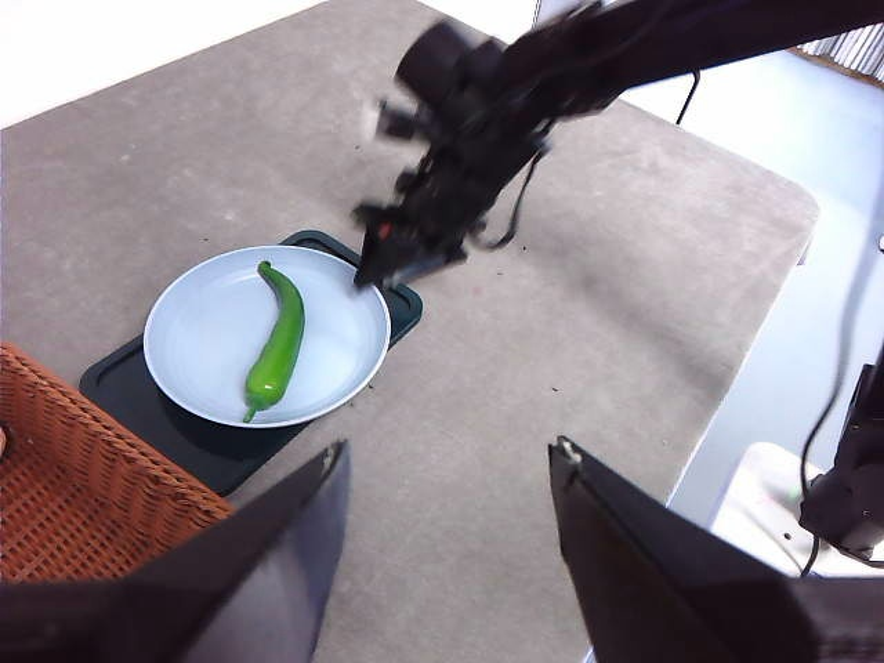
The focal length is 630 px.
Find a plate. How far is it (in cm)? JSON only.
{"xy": [213, 318], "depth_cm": 56.4}
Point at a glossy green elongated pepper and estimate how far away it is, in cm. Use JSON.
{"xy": [268, 379], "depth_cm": 50.4}
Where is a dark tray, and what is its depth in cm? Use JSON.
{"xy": [223, 455], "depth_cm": 48.3}
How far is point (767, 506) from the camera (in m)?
0.524
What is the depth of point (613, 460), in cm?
53.2
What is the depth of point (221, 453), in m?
0.484
